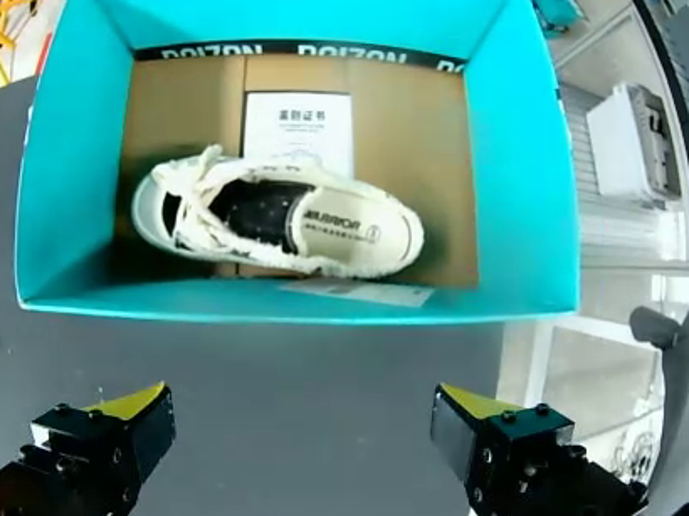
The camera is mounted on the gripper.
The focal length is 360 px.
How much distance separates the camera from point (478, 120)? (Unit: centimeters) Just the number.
34.4

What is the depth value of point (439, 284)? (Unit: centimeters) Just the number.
35.3

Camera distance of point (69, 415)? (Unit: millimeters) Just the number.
65

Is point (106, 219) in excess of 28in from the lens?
no

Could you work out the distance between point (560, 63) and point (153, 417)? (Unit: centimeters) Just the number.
166.0

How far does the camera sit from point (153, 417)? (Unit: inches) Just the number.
3.6

